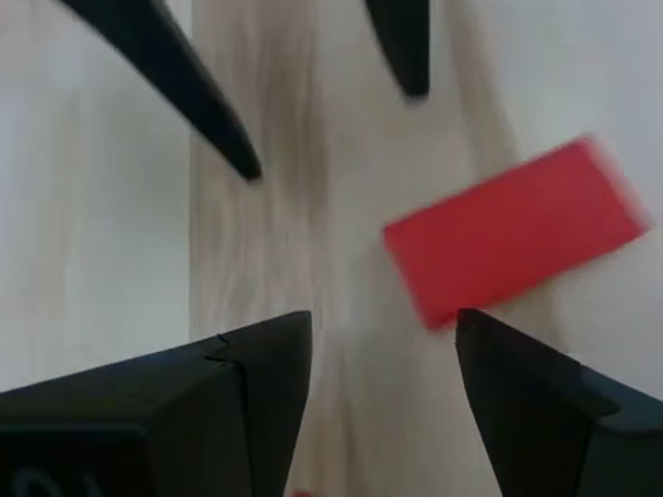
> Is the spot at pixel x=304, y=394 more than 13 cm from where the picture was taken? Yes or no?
No
